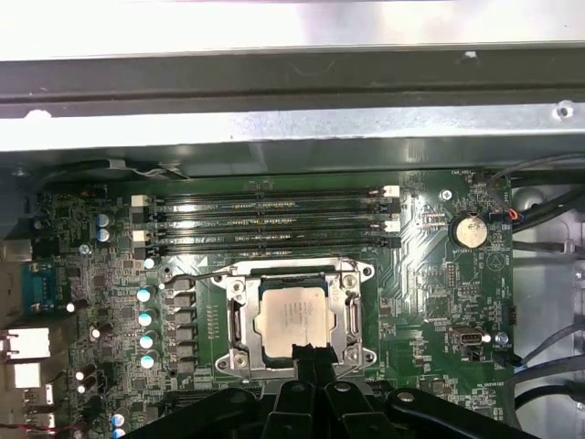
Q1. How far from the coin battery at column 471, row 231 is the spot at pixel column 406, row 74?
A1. Close to 7.0 inches.

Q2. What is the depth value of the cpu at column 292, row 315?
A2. 8.8 inches.

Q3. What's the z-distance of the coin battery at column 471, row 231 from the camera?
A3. 9.0 inches or so.

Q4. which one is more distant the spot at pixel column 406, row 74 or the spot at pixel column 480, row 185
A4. The spot at pixel column 480, row 185.

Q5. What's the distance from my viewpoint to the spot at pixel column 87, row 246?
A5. Looks like 8.9 inches.

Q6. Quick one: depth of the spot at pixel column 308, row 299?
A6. The spot at pixel column 308, row 299 sits about 8.8 inches away.

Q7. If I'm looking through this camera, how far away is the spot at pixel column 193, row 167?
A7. 8.1 inches or so.

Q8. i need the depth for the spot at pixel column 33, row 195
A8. Close to 7.5 inches.

